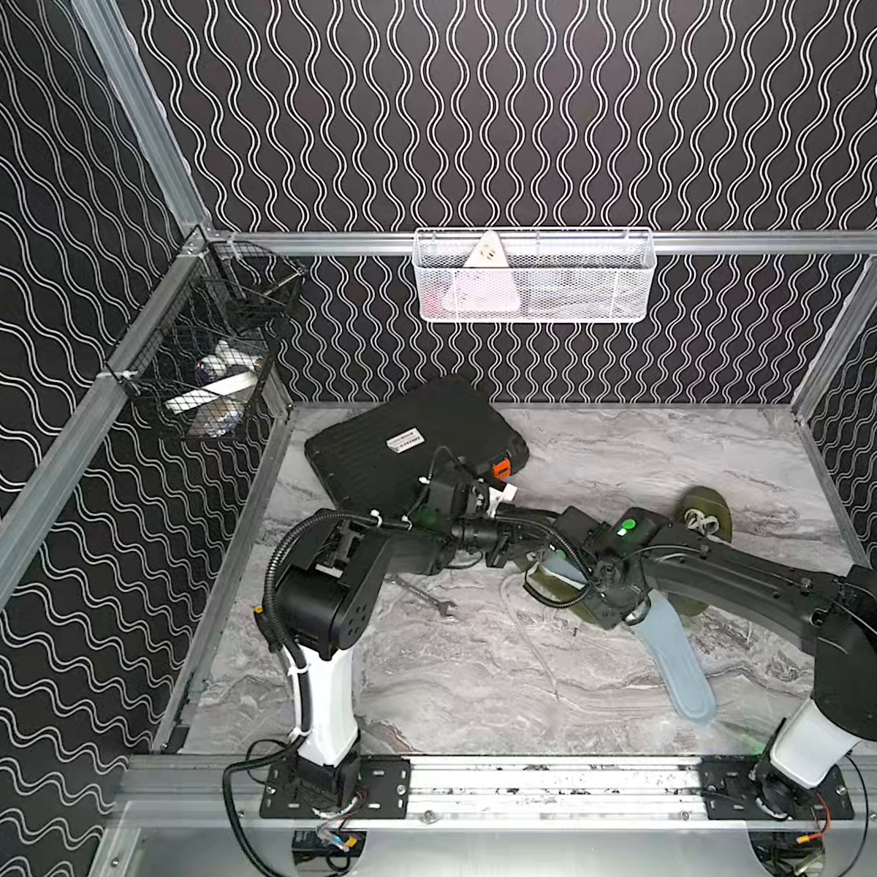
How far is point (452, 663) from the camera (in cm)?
87.7
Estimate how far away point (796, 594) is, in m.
0.485
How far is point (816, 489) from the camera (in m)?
1.093
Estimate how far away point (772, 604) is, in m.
0.490
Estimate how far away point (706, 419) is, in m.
1.214
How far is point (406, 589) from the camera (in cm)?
95.4
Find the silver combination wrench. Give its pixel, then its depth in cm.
(443, 605), 93.1 cm
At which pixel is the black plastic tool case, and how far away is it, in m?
(383, 457), 1.058 m
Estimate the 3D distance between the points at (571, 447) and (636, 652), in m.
0.451
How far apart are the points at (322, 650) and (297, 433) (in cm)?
75.7
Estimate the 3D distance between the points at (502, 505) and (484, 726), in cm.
33.4
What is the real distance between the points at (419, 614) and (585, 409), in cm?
59.1
